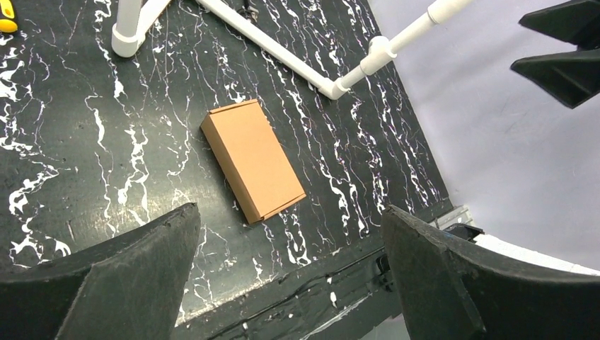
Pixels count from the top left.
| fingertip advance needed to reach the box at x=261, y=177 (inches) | 8.4 |
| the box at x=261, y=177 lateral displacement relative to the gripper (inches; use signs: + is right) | -1.9 |
